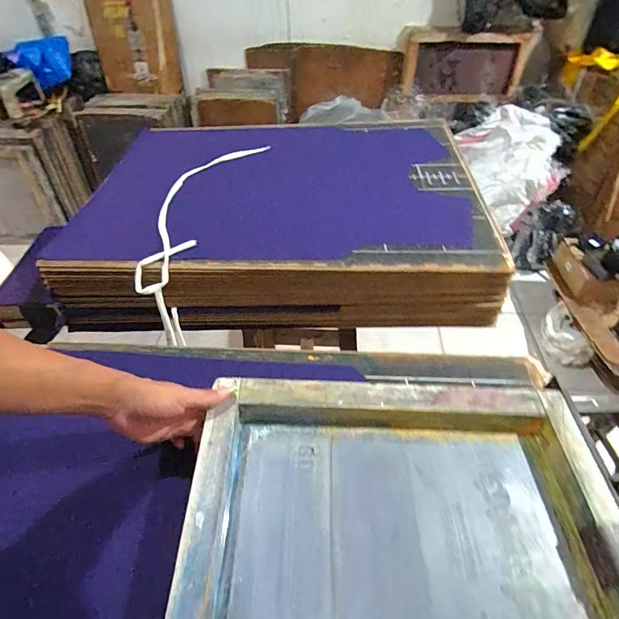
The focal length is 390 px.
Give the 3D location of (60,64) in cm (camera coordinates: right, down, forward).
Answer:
(-126.7, -124.7, 196.6)

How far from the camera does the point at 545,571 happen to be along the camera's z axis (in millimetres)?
415

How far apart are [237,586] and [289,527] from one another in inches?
2.97

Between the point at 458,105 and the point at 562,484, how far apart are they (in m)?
2.26

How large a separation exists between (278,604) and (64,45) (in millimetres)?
2617

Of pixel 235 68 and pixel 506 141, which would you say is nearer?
pixel 506 141

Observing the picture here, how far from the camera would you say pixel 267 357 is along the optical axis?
0.62m

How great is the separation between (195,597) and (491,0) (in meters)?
2.54

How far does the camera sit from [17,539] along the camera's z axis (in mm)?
457

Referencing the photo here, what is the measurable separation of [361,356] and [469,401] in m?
0.17

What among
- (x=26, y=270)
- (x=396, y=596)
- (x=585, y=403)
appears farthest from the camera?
(x=26, y=270)

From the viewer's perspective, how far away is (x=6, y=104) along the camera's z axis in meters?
1.91

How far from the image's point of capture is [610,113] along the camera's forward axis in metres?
1.67

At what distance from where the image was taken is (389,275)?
64.8cm

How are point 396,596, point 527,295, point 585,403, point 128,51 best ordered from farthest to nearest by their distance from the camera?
1. point 128,51
2. point 527,295
3. point 585,403
4. point 396,596

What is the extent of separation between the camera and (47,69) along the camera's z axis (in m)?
1.94

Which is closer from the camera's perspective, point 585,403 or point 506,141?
point 585,403

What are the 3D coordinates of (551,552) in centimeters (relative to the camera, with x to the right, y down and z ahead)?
(26.8, 26.9, 42.7)

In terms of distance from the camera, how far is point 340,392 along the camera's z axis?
1.699 feet

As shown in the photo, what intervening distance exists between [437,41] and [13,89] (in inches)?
84.62

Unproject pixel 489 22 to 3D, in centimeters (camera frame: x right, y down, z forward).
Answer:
(92.0, -146.7, 196.9)

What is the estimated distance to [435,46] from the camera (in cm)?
209.1

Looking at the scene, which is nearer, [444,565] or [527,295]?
[444,565]
